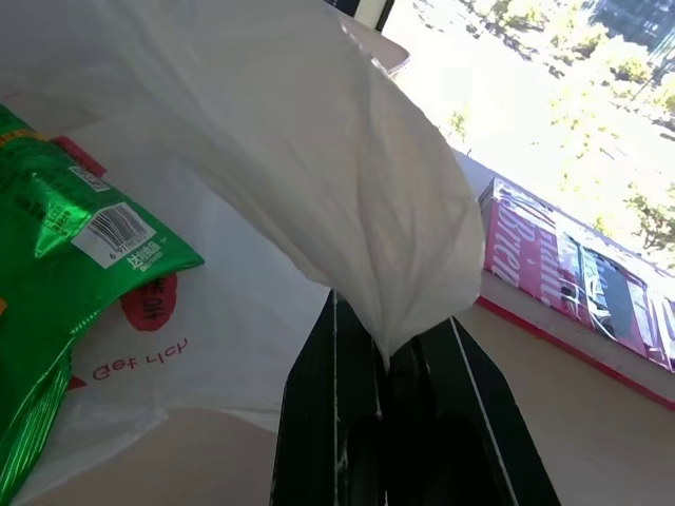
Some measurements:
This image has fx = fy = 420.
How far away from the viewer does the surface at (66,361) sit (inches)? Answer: 5.6 inches
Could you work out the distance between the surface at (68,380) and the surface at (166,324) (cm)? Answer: 4.8 centimeters
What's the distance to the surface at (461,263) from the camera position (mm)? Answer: 68 millimeters
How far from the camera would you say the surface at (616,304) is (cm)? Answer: 33.1 centimeters
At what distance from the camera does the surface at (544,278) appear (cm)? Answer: 31.9 centimeters
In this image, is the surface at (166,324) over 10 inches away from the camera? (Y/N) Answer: N
